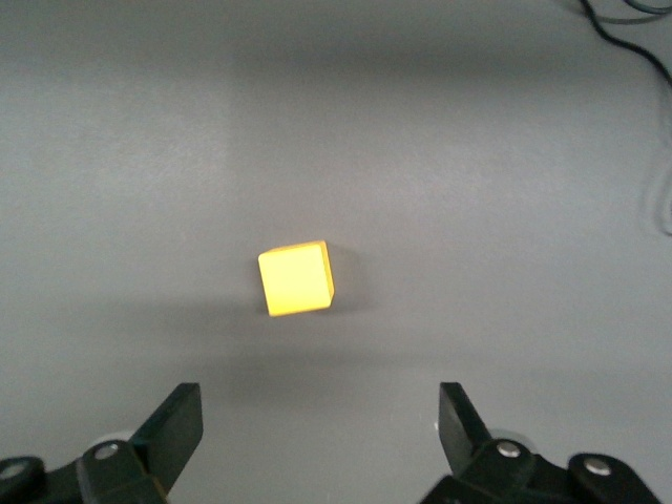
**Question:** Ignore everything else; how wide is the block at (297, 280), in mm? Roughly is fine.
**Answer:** 52 mm

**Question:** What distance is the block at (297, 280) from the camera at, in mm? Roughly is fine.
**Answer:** 317 mm

